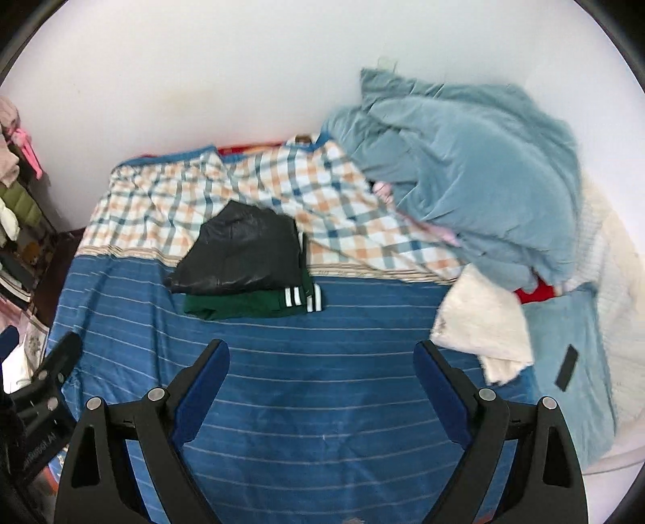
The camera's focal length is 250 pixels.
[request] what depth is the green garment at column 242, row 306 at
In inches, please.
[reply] 22.1 in
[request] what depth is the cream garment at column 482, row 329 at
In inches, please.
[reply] 21.2 in
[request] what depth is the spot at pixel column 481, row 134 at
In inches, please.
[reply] 19.5 in
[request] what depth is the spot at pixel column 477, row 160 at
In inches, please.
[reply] 19.6 in
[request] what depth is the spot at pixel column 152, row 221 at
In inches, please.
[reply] 26.9 in
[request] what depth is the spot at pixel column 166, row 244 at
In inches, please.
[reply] 25.9 in
